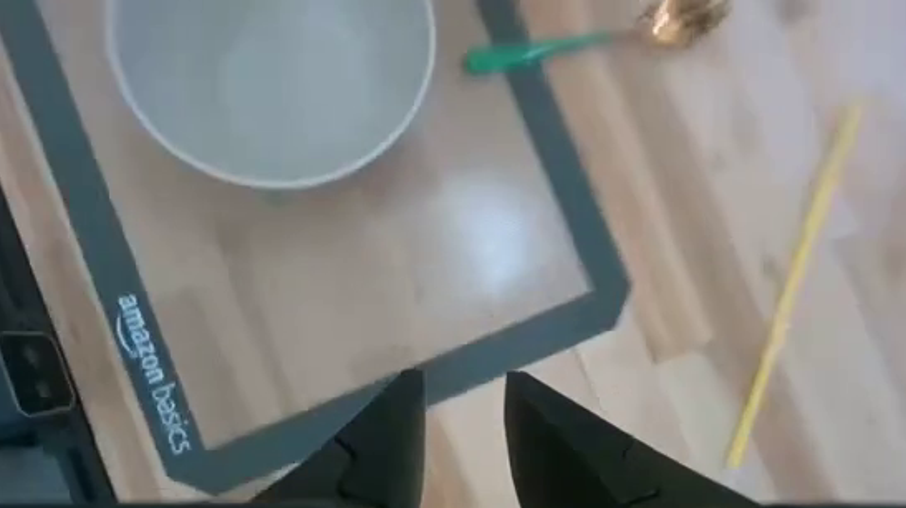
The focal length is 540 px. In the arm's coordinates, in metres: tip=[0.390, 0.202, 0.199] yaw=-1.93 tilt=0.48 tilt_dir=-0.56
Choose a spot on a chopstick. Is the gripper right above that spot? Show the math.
Chopstick: pixel (800, 254)
Where the gripper would land: (395, 371)
Gap right in the image ~ 0.273 m
Gap up in the image ~ 0.079 m
Image right, in the arm's axes = (cos(yaw), sin(yaw)) = (cos(-1.93), sin(-1.93)) = (-0.352, -0.936)
Image up, in the arm's axes = (-sin(yaw), cos(yaw)) = (0.936, -0.352)
Move = gap right * image right + gap up * image up = 0.273 * (-0.352, -0.936) + 0.079 * (0.936, -0.352) = (-0.022, -0.283) m
Goal = tip + move = (0.390, 0.202) + (-0.022, -0.283) = (0.368, -0.081) m
Length of the move = sqrt((-0.022)**2 + (-0.283)**2) = 0.284 m
Lined up (within 0.02 m)? 0.284 >= 0.02, so no
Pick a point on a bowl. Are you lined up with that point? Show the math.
Bowl: pixel (274, 83)
Where the gripper would land: (395, 371)
Gap right in the image ~ -0.075 m
Gap up in the image ~ 0.175 m
Image right, in the arm's axes = (cos(yaw), sin(yaw)) = (cos(-1.93), sin(-1.93)) = (-0.352, -0.936)
Image up, in the arm's axes = (-sin(yaw), cos(yaw)) = (0.936, -0.352)
Move = gap right * image right + gap up * image up = -0.075 * (-0.352, -0.936) + 0.175 * (0.936, -0.352) = (0.190, 0.009) m
Goal = tip + move = (0.390, 0.202) + (0.190, 0.009) = (0.580, 0.211) m
Length of the move = sqrt(0.190**2 + 0.009**2) = 0.190 m
Lined up (within 0.02 m)? 0.190 >= 0.02, so no
